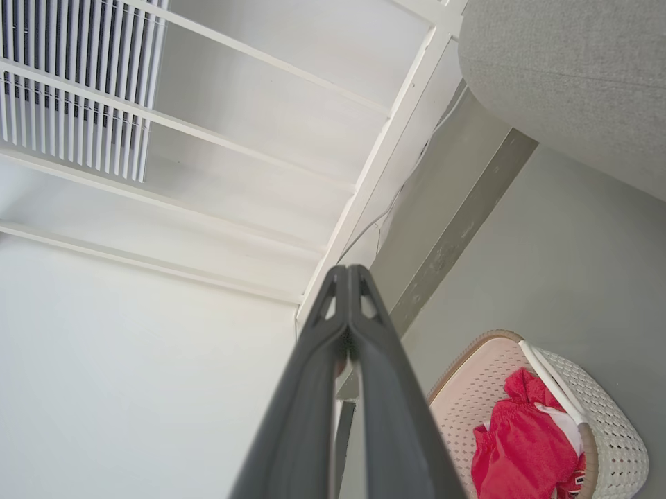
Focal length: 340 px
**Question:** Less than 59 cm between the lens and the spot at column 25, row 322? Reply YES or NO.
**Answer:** NO

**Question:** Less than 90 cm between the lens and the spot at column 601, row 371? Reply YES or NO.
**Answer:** YES

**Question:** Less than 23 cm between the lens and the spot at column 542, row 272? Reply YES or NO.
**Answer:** NO

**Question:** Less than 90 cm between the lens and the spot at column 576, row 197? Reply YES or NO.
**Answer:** YES

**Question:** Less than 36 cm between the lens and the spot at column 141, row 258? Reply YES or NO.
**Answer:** NO

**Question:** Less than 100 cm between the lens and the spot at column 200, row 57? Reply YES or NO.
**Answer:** YES

